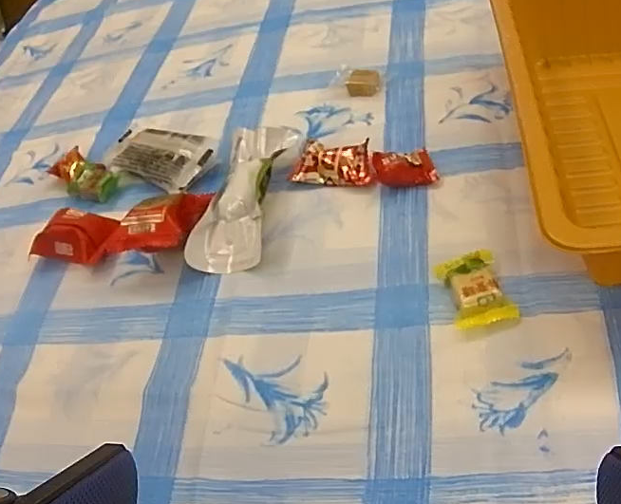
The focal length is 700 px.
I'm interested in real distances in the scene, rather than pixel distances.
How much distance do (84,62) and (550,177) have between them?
526 mm

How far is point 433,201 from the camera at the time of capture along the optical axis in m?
0.421

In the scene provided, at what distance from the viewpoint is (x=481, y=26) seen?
21.58 inches

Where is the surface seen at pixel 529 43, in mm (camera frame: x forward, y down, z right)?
(484, -153, 156)

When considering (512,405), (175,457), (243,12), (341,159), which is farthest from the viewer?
(243,12)

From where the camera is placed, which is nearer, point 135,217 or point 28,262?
point 135,217

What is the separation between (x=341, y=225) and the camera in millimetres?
426

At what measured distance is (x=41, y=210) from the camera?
520 mm

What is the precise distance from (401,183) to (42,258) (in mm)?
254

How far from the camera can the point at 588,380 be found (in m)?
0.314

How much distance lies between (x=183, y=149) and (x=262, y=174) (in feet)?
0.248

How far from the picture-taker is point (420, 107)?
48.9 centimetres

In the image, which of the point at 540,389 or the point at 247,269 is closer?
the point at 540,389

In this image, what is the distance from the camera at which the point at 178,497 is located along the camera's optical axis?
0.325m

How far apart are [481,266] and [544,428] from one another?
3.85 inches

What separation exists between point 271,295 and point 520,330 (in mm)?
140

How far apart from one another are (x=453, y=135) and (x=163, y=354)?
233 mm

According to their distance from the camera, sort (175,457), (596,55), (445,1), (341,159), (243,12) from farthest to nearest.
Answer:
(243,12)
(445,1)
(596,55)
(341,159)
(175,457)

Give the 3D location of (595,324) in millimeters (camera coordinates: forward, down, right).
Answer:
(334, 36, 142)

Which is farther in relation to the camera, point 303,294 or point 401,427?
point 303,294

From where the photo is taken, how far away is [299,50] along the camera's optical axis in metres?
0.586

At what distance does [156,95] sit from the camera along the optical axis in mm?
592

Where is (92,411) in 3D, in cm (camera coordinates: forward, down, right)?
(37.4, 8.7, -12.2)
